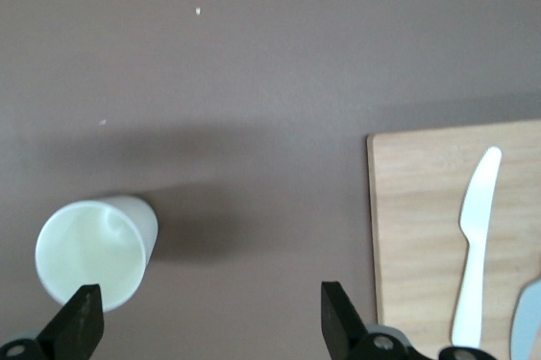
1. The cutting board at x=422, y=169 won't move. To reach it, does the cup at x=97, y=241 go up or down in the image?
Up
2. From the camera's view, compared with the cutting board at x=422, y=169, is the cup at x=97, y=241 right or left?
Left
